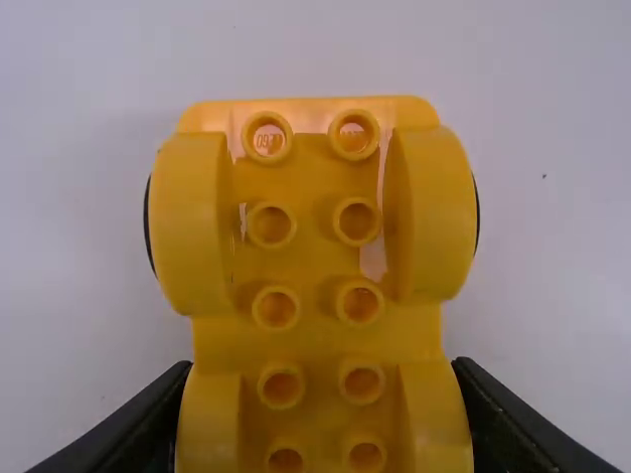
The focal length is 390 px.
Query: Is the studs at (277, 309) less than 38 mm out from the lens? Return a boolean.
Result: false
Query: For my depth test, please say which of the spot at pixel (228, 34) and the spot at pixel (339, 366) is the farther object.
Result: spot at pixel (228, 34)
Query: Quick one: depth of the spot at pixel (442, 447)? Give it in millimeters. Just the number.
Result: 68
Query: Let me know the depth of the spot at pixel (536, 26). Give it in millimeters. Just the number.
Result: 108
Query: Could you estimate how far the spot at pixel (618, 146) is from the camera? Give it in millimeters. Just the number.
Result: 108
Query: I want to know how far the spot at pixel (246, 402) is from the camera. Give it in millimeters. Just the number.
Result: 76
